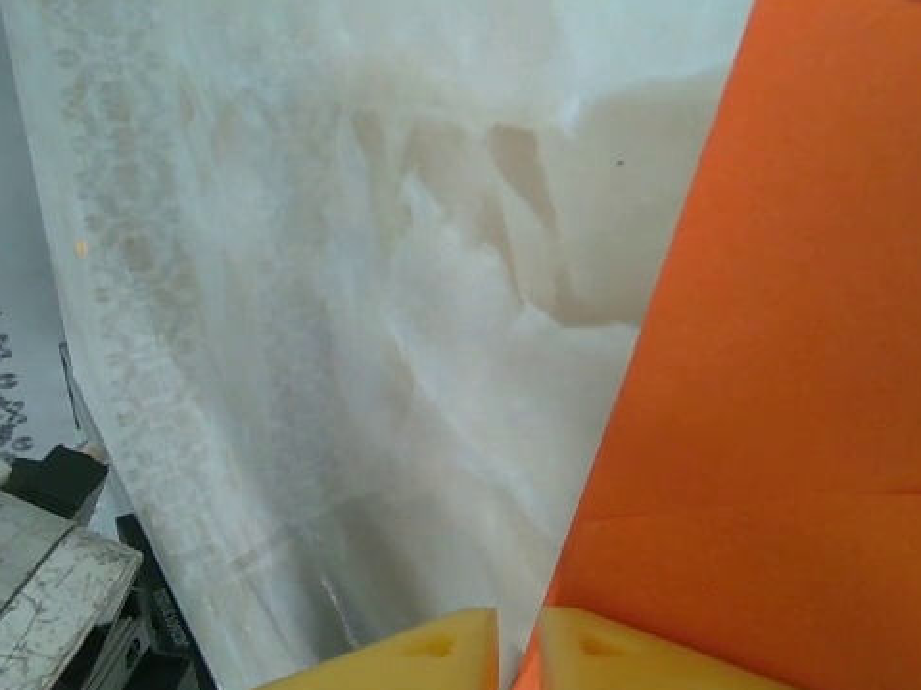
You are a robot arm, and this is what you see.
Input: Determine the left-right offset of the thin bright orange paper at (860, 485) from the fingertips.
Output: right: 0.026m
